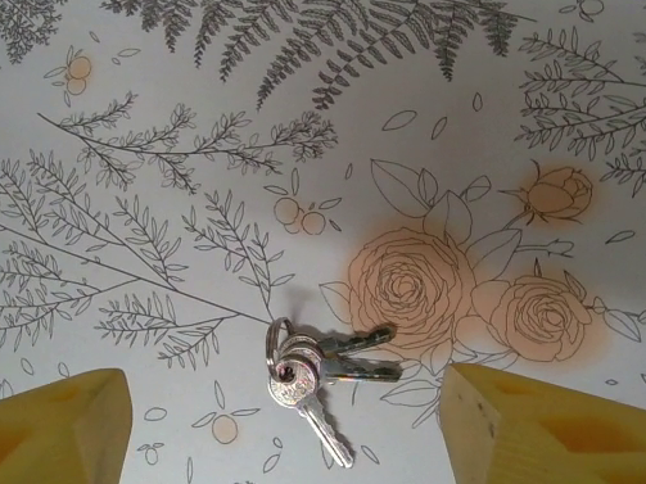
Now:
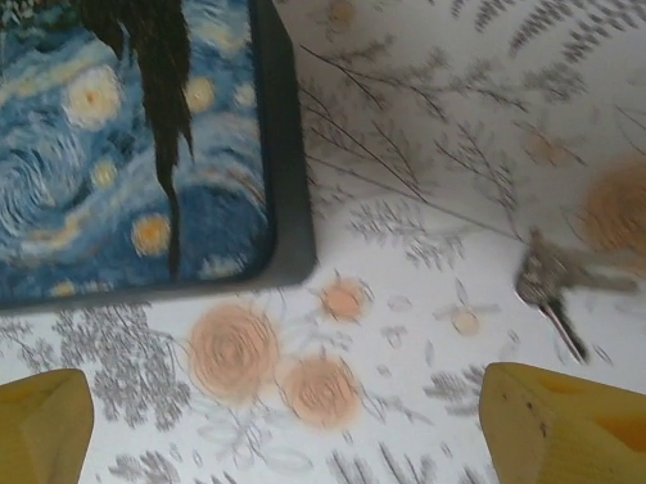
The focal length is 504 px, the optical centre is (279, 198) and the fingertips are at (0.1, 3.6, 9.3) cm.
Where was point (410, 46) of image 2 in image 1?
[152, 105]
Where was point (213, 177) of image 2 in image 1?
out of view
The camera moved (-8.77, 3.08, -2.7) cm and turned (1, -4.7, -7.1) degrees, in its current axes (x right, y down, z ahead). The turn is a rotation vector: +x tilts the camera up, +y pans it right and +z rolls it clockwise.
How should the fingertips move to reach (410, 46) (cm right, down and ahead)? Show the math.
Match in image 1: (152, 105)
Lens distortion: small
With the camera's turn undone = (152, 105) rotated by (-1, 4.7, 7.1) degrees = (207, 103)
Disparity in x = 207 - 410 = -203 px
Pixels from centre = 207 - 279 = -72 px
Depth = (focal length * move right - pixels from centre * move ahead) / disparity = (504 * (-8.77) - (-72) * (-2.7)) / (-203) = (-4420.08 - 194.4) / (-203) = -4614.48 / (-203) = 22.7 cm
Right of the camera = (x - centre x) * depth / focal length = (410 - 279) * 22.7 / 504 = 5.9 cm
Down from the camera = (y - centre y) * depth / focal length = (46 - 198) * 22.7 / 504 = -6.8 cm
From the fingertips = (right, down, depth) - fingertips = (5.9, -6.8, 22.7) - (0.1, 3.6, 9.3) = (5.8, -10.4, 13.4) cm
If I closed now, would that point be between the fingertips? no
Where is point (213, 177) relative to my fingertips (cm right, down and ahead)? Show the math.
Match in image 1: out of view, so can't triangulate
Depth by eye ≈ 15.5 cm
Right of the camera = (x - centre x) * depth / focal length = (213 - 279) * 15.5 / 504 = -2.0 cm
Down from the camera = (y - centre y) * depth / focal length = (177 - 198) * 15.5 / 504 = -0.6 cm
From the fingertips = (right, down, depth) - fingertips = (-2.0, -0.6, 15.5) - (0.1, 3.6, 9.3) = (-2.1, -4.2, 6.2) cm
If I closed now, would that point be between the fingertips? no
